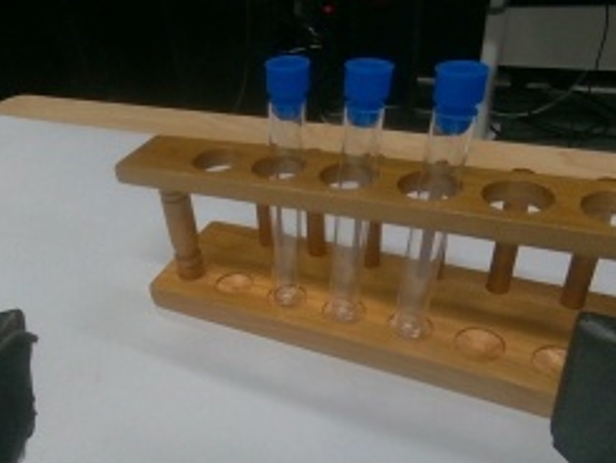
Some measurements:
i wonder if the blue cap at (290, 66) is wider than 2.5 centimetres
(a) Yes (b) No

b

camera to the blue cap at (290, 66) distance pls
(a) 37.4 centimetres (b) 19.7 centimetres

b

